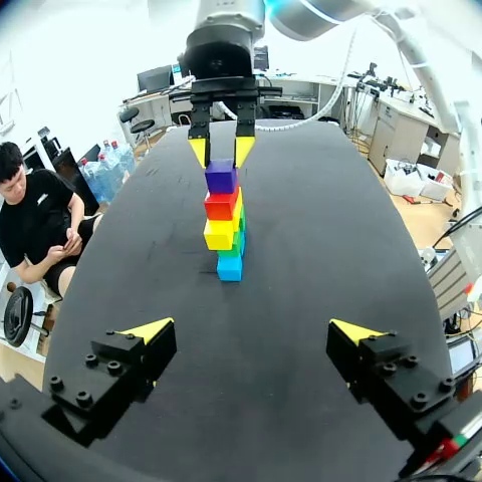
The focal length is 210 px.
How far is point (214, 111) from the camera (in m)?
2.600
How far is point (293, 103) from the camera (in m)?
2.429
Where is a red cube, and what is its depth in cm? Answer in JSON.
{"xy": [219, 205], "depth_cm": 24.0}
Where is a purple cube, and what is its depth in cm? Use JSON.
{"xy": [219, 171], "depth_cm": 22.2}
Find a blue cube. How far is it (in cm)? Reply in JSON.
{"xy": [231, 265], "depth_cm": 28.5}
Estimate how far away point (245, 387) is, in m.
0.212
